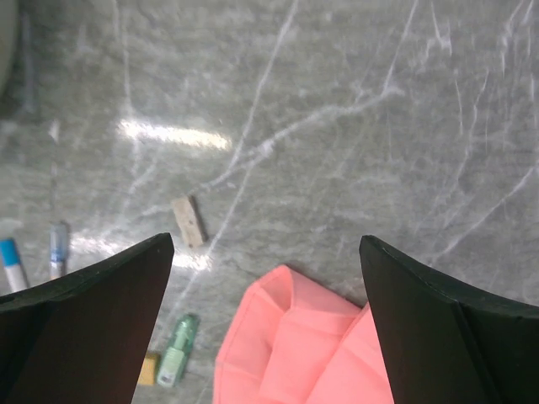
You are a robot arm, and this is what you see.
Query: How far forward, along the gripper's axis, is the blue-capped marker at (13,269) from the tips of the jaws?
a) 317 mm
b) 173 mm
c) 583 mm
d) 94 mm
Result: d)
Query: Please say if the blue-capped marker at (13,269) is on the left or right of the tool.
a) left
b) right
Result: a)
